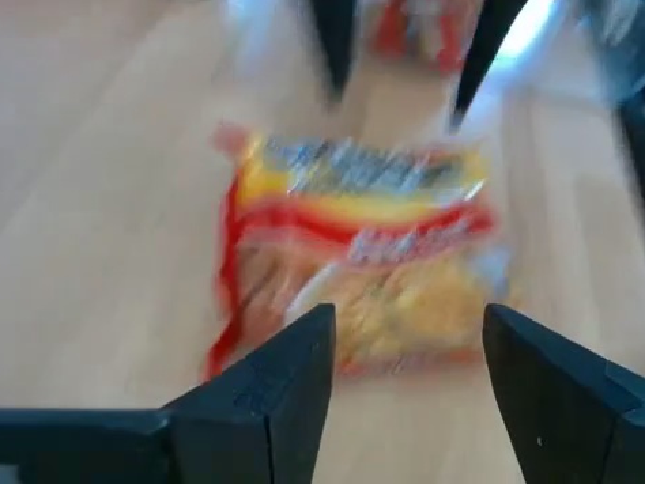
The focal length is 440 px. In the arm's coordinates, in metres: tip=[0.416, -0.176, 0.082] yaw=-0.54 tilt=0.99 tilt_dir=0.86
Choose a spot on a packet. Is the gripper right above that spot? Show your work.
Packet: at (358, 225)
Where the gripper would land: (337, 409)
Gap right in the picture ≈ -0.003 m
Gap up in the picture ≈ 0.065 m
Picture right, in the arm's axes = (cos(yaw), sin(yaw)) = (cos(-0.54), sin(-0.54)) = (0.858, -0.514)
Picture up, in the arm's axes = (-sin(yaw), cos(yaw)) = (0.514, 0.858)
Move = gap right × picture right + gap up × picture up = -0.003 × (0.858, -0.514) + 0.065 × (0.514, 0.858) = (0.031, 0.057) m
Target = tip + move = (0.416, -0.176) + (0.031, 0.057) = (0.447, -0.119) m
Length of the move = √(0.031² + 0.057²) = 0.065 m
Lined up (within 0.02 m)? 0.065 ≥ 0.02, so no
